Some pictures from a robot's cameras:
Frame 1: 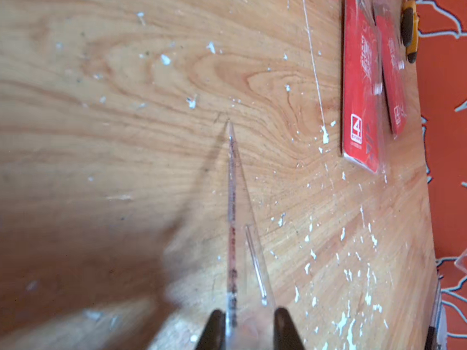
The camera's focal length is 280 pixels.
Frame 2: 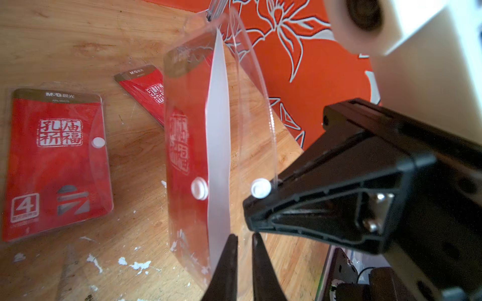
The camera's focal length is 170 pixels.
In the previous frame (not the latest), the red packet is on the right.
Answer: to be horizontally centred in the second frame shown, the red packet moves right.
